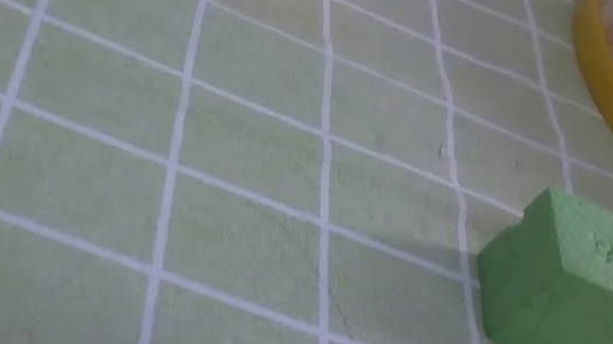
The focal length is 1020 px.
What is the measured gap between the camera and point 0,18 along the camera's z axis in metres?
0.277

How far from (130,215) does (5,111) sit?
42mm

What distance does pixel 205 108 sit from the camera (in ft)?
0.972

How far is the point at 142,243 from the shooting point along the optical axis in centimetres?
25.0

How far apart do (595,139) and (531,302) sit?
0.131 meters

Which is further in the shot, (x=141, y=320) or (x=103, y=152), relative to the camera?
(x=103, y=152)

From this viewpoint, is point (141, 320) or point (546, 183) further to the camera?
point (546, 183)

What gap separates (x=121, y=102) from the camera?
11.02 inches

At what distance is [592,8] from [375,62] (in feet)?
0.424

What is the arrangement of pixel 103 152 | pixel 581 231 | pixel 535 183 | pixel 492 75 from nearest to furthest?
pixel 103 152 < pixel 581 231 < pixel 535 183 < pixel 492 75

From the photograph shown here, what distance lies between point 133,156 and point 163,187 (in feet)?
0.039

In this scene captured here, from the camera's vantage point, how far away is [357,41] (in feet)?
1.181

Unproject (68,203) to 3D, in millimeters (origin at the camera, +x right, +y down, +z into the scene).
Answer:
(-58, 8, 246)

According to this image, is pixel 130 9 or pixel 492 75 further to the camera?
pixel 492 75

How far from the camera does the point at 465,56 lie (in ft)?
1.278

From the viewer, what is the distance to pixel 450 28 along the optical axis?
15.71 inches

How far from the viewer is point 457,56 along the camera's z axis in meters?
0.387

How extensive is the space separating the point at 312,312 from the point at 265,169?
0.048 meters

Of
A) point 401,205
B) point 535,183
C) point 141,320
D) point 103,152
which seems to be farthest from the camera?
point 535,183

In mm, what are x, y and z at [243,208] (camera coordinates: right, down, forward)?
(-17, 10, 276)

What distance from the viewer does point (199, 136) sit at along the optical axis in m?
0.287

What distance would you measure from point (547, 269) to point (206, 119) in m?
0.101

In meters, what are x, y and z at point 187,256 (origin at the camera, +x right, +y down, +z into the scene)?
(-0.030, 0.021, 0.255)
